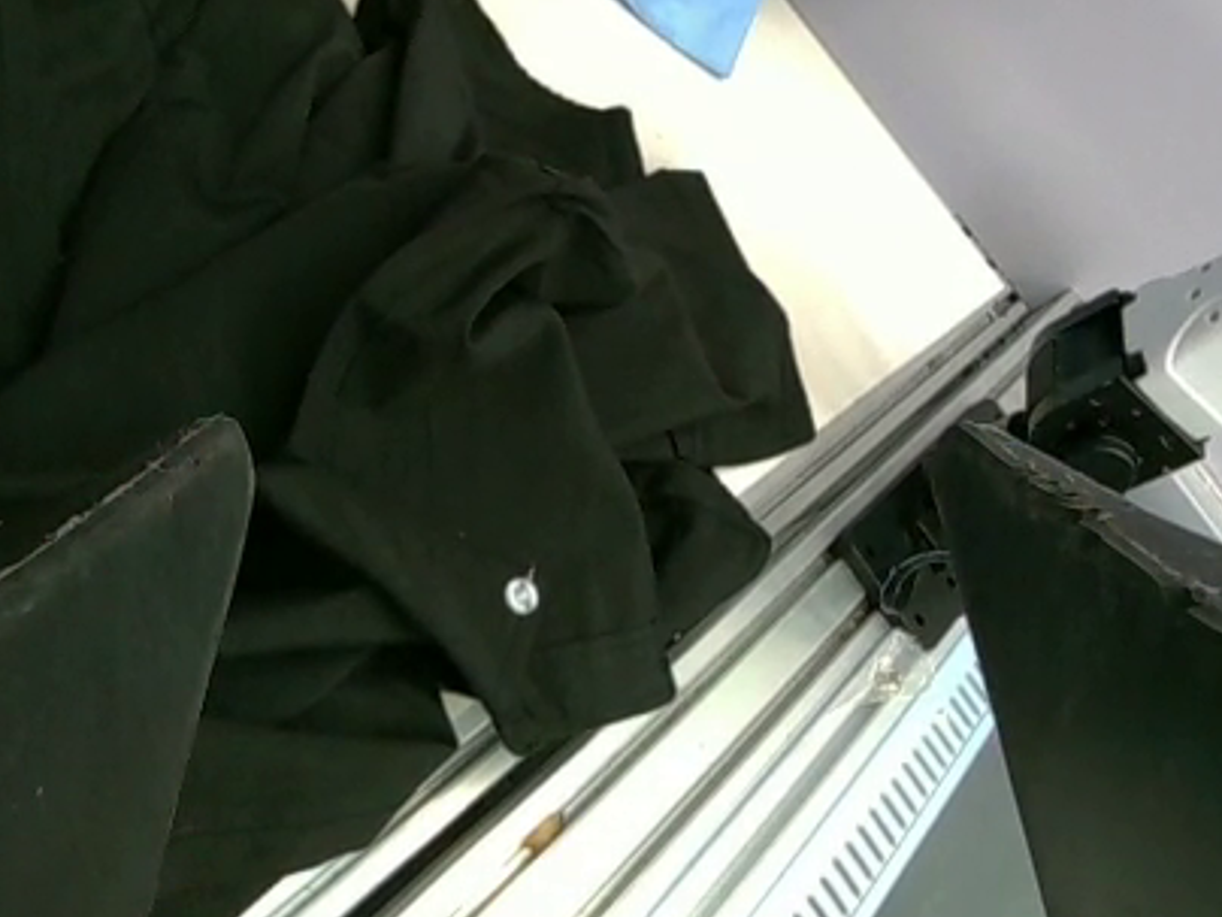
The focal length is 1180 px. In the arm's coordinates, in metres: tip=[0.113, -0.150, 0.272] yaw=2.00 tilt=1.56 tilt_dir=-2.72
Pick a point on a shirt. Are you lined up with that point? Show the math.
Shirt: at (400, 310)
Going straight down, the gripper lands at: (55, 865)
Gap right in the picture ~ 0.031 m
Gap up in the picture ~ 0.138 m
Picture right, in the arm's axes = (cos(yaw), sin(yaw)) = (cos(2.00), sin(2.00)) = (-0.416, 0.909)
Picture up, in the arm's axes = (-sin(yaw), cos(yaw)) = (-0.909, -0.416)
Move = gap right * picture right + gap up * picture up = 0.031 * (-0.416, 0.909) + 0.138 * (-0.909, -0.416) = (-0.138, -0.029) m
Target = tip + move = (0.113, -0.150) + (-0.138, -0.029) = (-0.025, -0.179) m
Length of the move = sqrt((-0.138)**2 + (-0.029)**2) = 0.141 m
Lined up (within 0.02 m)? 0.141 >= 0.02, so no
